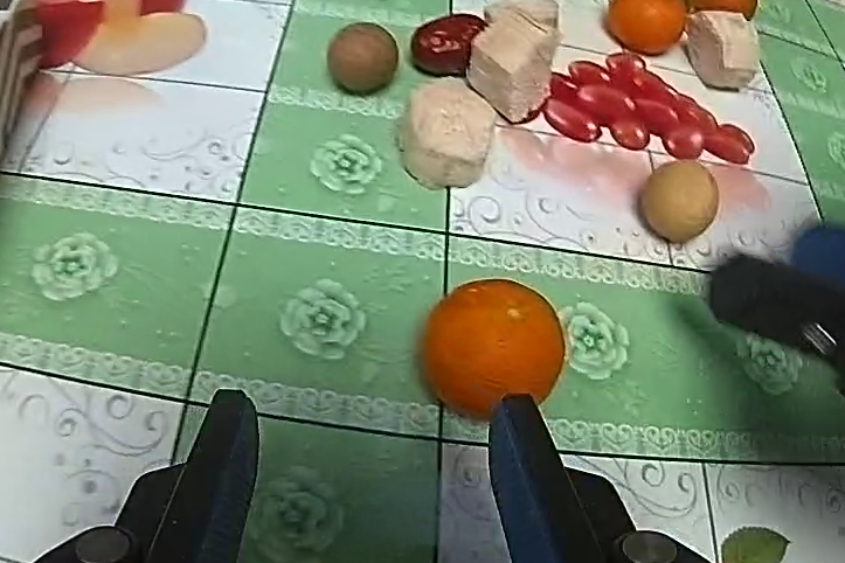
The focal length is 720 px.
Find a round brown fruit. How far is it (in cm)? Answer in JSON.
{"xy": [362, 57], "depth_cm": 21.6}
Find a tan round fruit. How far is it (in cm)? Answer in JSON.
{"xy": [680, 194], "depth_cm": 19.1}
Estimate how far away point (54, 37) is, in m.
0.23
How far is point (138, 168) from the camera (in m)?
0.20
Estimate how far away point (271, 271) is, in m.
0.18
